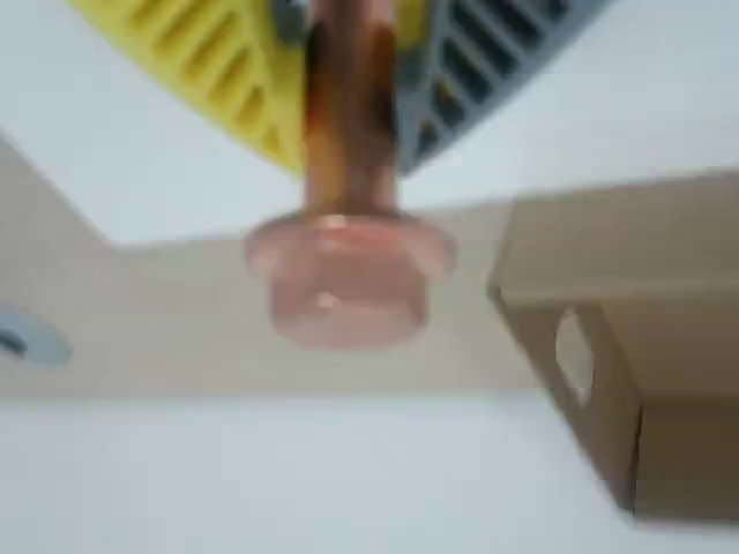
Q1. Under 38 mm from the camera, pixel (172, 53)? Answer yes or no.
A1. No

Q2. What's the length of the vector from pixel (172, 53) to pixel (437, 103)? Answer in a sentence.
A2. That's roughly 37 mm.

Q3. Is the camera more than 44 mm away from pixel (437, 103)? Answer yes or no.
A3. Yes

